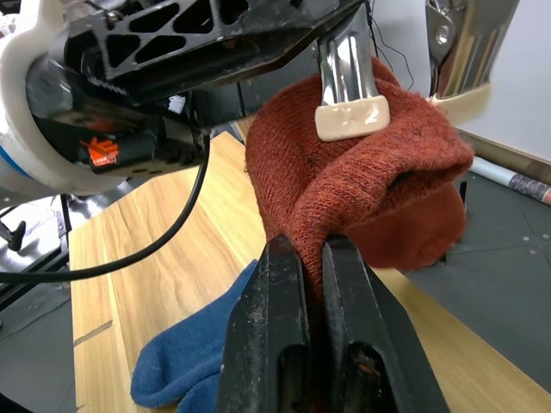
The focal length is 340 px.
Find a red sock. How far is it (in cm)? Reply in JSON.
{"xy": [362, 185], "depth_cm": 8.4}
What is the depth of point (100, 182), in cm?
13.4
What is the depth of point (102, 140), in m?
0.107
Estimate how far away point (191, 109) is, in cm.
12.3
